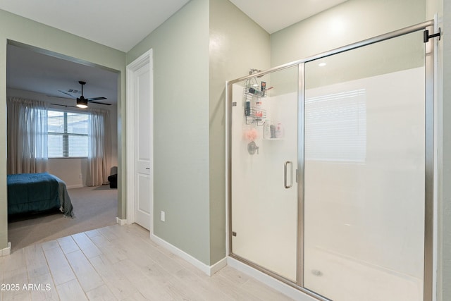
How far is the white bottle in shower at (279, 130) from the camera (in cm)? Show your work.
Endpoints: (279, 122), (279, 138)
True span ~ 18.0 cm
Apparent span = 138 - 122 = 16 px
Focal length ~ 200 px
Distance = focal length * true span / apparent span = 200 * 18.0 / 16 = 225.0 cm
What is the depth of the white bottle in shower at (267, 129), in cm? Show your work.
Endpoints: (267, 119), (266, 139)
True span ~ 23.1 cm
Apparent span = sqrt((267 - 266)**2 + (139 - 119)**2) = 20 px
Distance = focal length * true span / apparent span = 200 * 23.1 / 20 = 231.0 cm
